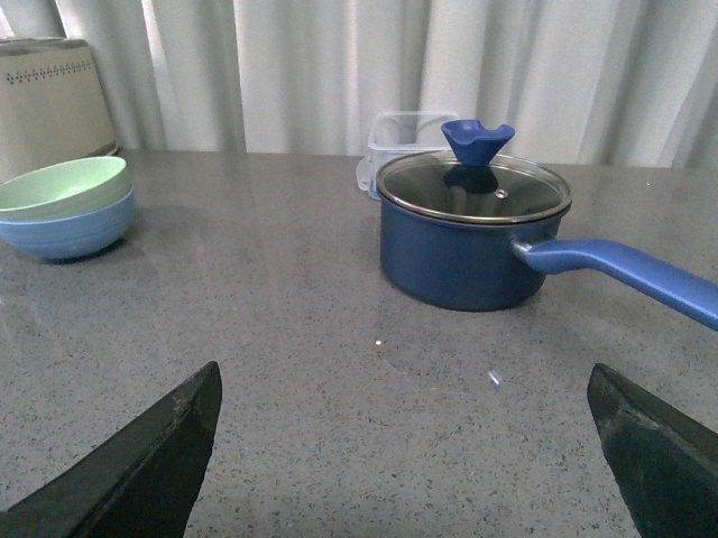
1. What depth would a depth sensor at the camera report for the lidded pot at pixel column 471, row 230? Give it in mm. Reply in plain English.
The camera sees the lidded pot at pixel column 471, row 230 at a depth of 339 mm.
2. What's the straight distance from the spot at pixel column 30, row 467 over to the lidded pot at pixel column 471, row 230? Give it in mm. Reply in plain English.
distance from the spot at pixel column 30, row 467 to the lidded pot at pixel column 471, row 230 is roughly 321 mm
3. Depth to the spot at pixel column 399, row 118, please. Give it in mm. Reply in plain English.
From the lens, the spot at pixel column 399, row 118 is about 741 mm away.
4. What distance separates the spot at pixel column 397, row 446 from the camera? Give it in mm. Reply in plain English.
The distance from the camera to the spot at pixel column 397, row 446 is 266 mm.
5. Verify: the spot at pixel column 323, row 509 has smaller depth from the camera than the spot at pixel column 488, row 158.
Yep
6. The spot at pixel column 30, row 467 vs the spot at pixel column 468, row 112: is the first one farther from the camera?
Nope
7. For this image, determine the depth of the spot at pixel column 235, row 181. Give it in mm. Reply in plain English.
Along the camera's viewing axis, the spot at pixel column 235, row 181 is 667 mm out.
